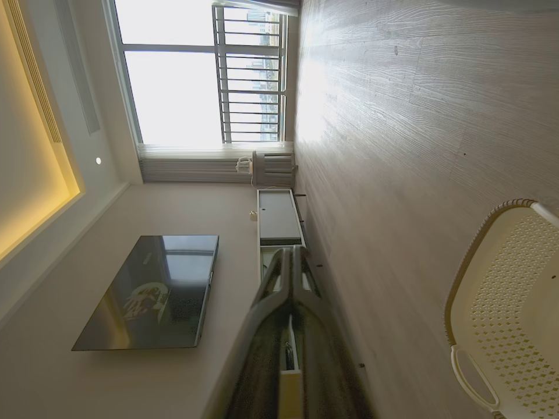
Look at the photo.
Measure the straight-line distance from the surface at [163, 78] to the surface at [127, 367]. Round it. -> Estimated: 3.2 metres.
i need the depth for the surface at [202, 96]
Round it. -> 3.6 metres.
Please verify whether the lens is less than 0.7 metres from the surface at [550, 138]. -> yes
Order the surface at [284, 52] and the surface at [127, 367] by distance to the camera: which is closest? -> The surface at [127, 367] is nearer the lens.
